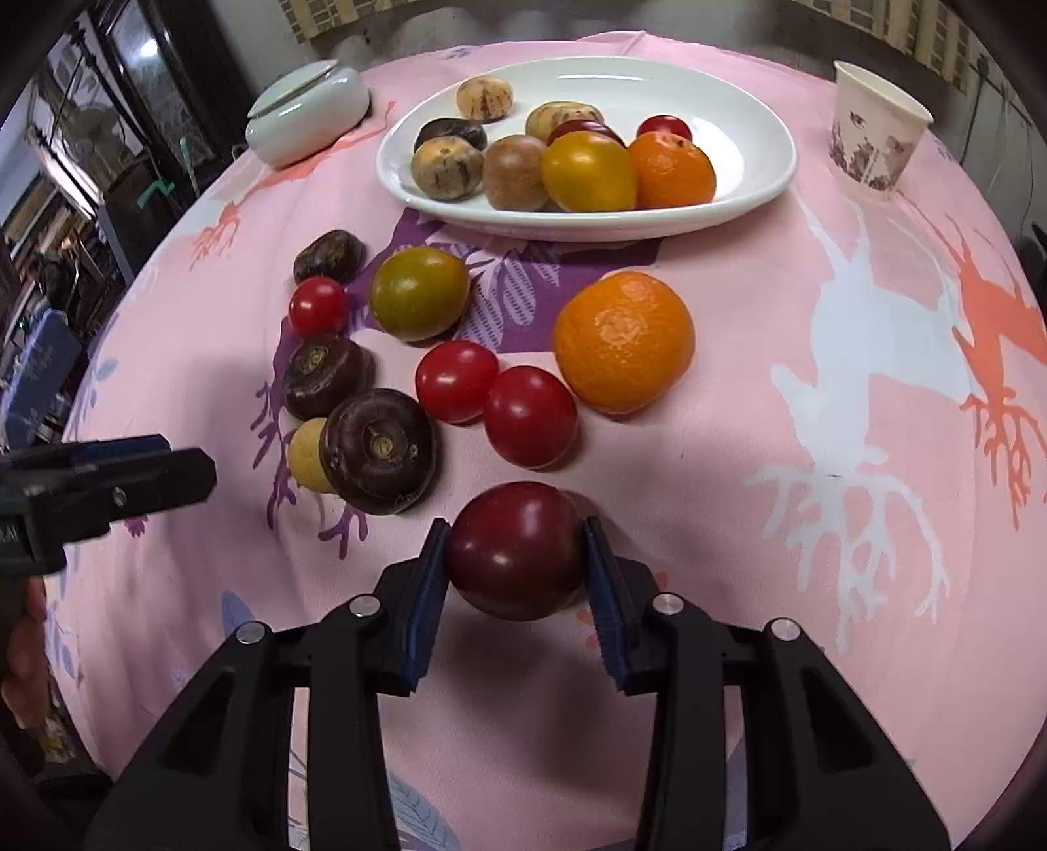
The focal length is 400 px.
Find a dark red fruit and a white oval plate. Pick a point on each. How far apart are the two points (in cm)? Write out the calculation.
Dark red fruit: at (514, 544), depth ≈ 10.0 cm
White oval plate: at (750, 148), depth ≈ 17.2 cm
Gap across the image ≈ 24.7 cm
Depth gap = 17.2 - 10.0 = 7.2 cm
Distance = sqrt(gap across the image^2 + depth gap^2) = sqrt(24.7^2 + 7.2^2) = 25.7 cm
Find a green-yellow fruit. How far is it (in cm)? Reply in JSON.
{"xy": [419, 290], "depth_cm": 14.3}
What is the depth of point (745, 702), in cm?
6.1
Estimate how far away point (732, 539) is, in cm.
11.5
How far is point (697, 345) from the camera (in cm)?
14.4
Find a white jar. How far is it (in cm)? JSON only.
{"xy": [278, 137], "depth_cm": 26.1}
